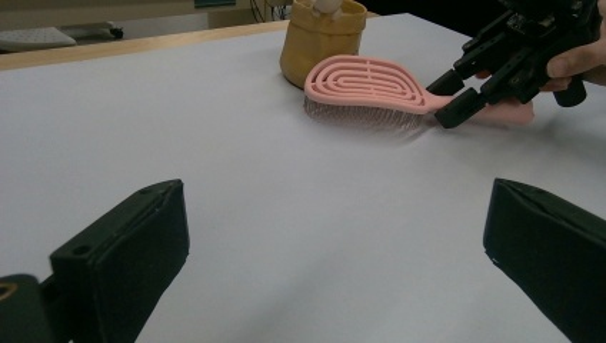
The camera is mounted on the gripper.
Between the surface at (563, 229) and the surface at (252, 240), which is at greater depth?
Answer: surface at (252, 240)
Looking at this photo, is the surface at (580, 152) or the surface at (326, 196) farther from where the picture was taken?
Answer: surface at (580, 152)
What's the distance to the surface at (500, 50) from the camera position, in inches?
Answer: 11.3
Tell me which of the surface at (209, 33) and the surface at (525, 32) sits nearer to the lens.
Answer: surface at (525, 32)
